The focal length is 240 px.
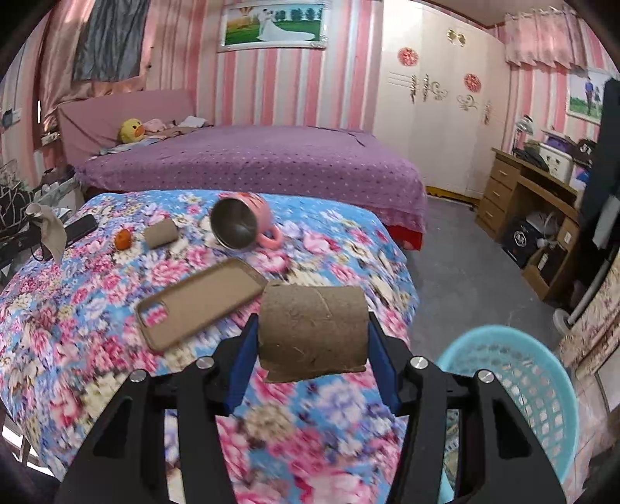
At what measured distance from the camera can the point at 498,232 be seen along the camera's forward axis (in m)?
1.518

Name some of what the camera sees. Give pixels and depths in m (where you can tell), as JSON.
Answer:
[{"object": "wooden desk", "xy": [531, 198]}, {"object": "light blue basket", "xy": [515, 372]}, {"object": "small orange", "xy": [123, 239], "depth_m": 0.297}, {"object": "brown cardboard tube", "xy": [313, 330], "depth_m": 0.104}, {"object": "pink mug", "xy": [242, 225], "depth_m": 0.314}, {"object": "brown phone case", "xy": [202, 299], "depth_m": 0.240}]

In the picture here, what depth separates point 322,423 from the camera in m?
0.145

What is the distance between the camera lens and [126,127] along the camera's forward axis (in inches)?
51.14

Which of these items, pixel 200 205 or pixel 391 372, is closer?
pixel 391 372

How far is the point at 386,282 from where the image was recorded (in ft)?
0.973

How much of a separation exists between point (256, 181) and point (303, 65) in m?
2.219

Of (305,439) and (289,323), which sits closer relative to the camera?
(289,323)

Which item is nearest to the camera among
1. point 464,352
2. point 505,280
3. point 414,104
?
point 464,352

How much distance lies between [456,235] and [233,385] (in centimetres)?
189.6

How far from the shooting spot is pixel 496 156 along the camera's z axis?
1.488 meters

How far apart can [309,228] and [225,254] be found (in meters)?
0.136

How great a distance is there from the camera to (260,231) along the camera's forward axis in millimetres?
312

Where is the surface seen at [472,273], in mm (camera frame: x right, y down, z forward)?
(952, 114, 1173)

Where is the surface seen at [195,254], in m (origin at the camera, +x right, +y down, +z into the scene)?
(-0.162, -0.001, 0.309)

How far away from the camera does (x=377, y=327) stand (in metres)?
0.100

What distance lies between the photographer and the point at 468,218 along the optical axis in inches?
74.68

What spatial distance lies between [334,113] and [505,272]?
2413mm
